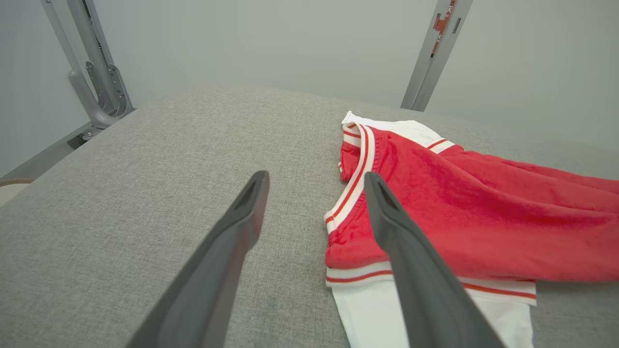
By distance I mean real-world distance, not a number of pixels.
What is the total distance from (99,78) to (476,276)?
1087 mm

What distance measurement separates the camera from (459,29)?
0.573 metres

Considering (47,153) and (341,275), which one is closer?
(341,275)

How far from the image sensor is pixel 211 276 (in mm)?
63

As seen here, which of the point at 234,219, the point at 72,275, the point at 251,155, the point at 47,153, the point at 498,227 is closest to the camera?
the point at 234,219

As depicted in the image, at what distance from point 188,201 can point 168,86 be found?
762 millimetres

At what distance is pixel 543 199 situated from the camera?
22.2 cm

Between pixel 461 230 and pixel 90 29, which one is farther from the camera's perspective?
pixel 90 29

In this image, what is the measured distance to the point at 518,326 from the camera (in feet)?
0.519

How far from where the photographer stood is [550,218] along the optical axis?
0.648 ft

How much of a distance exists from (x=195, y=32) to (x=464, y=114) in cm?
83.4

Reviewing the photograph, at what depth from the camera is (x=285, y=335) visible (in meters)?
0.148

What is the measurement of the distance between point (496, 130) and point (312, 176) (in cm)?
34.7

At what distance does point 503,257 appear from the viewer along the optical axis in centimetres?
17.1

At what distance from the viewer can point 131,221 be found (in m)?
0.195

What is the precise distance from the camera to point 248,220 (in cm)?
7.9

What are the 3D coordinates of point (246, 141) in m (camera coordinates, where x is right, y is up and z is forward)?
(-0.074, 0.030, 0.286)

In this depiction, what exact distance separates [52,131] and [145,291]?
0.820 m

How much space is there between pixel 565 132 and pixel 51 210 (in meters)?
1.135

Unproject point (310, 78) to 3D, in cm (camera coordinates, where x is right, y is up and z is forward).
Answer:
(0.7, 26.6, 71.3)

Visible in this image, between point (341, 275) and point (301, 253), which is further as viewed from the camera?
point (301, 253)

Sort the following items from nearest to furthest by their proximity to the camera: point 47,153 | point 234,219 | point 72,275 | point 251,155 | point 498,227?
point 234,219
point 72,275
point 498,227
point 251,155
point 47,153

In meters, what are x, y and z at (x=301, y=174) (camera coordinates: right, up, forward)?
(-0.007, -0.009, 0.248)
